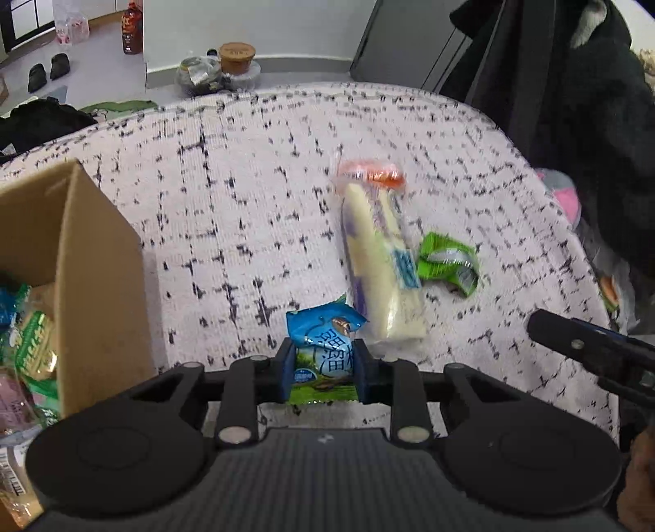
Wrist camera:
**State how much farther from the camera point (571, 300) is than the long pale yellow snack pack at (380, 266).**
4.5 cm

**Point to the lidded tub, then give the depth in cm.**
(236, 57), 83.3 cm

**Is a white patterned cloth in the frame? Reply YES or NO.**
YES

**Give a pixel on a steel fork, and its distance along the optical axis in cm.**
no steel fork in view

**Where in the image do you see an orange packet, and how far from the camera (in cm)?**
(370, 174), 23.0 cm

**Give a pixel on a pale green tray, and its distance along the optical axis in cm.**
not found

